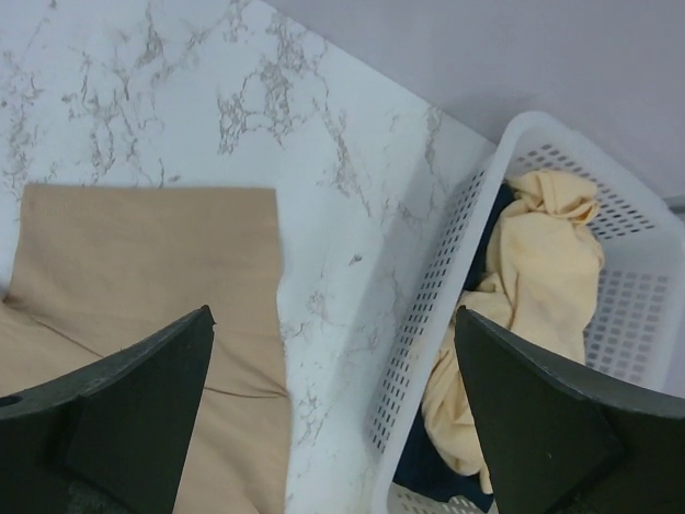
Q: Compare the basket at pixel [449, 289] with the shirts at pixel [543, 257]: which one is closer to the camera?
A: The basket
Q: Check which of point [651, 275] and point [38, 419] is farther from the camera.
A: Point [651, 275]
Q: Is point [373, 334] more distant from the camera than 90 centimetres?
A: Nope
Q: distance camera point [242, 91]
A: 36 centimetres
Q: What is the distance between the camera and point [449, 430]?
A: 36 centimetres
